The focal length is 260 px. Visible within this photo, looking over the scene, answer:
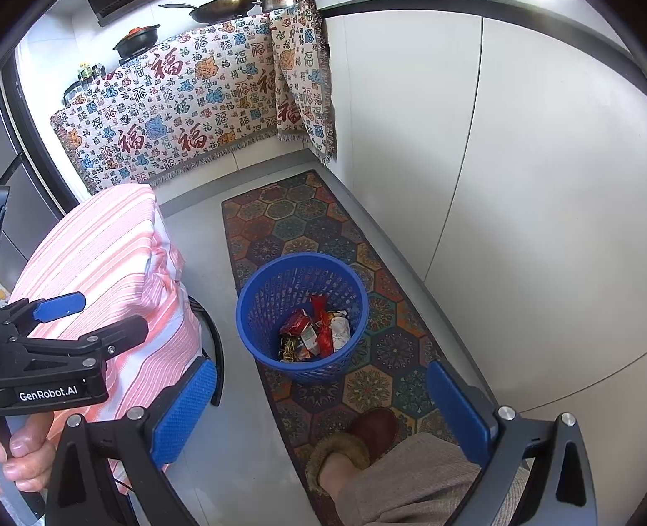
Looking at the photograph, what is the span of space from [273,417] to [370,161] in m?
0.71

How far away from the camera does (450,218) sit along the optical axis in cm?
43.7

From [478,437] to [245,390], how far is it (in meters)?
0.66

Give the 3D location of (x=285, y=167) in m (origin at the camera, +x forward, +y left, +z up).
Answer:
(1.176, 0.183, 0.460)

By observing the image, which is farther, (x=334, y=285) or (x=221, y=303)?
(x=221, y=303)

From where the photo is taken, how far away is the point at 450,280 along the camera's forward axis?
0.50 metres

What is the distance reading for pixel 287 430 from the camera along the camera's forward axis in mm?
522

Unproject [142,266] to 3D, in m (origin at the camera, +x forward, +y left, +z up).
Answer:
(0.290, 0.247, -0.001)

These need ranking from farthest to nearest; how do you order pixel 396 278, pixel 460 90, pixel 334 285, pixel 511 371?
pixel 396 278 → pixel 334 285 → pixel 511 371 → pixel 460 90

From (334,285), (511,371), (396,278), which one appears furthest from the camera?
(396,278)

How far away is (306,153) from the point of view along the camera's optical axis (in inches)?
45.24

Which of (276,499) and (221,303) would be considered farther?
(221,303)

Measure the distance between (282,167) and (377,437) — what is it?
1.14 metres

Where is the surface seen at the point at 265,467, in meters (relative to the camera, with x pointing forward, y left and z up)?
(0.467, 0.141, -0.489)

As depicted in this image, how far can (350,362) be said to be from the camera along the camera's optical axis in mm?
619

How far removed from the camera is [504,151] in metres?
0.27

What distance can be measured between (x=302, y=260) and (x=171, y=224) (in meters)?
0.85

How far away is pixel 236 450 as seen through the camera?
0.49 m

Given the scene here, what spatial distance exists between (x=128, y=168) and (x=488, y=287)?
1.25m

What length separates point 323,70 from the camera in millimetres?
612

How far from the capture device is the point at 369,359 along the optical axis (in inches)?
24.36

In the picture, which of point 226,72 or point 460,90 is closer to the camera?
point 460,90

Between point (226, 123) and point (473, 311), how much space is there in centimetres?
104.0
